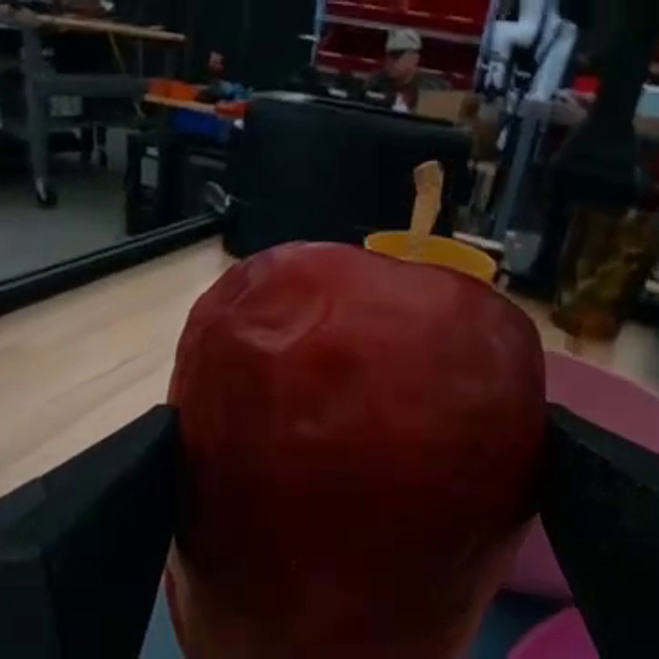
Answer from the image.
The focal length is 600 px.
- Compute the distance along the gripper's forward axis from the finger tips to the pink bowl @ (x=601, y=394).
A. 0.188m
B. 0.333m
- A
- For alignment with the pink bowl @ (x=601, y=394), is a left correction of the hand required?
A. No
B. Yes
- A
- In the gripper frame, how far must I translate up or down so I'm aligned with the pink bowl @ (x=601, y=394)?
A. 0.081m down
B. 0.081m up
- A
